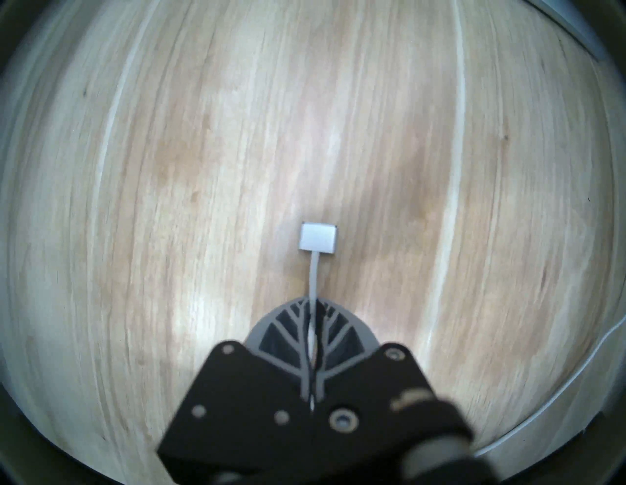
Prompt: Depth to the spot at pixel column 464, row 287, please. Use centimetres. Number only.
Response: 11.8

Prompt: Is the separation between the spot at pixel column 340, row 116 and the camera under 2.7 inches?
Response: no

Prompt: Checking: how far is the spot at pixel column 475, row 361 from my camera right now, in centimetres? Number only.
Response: 11.9

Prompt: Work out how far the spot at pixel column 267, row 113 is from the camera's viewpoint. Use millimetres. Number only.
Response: 117

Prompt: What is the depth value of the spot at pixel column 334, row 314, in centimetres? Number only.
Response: 9.7

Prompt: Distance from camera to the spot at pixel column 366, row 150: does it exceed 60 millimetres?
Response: yes

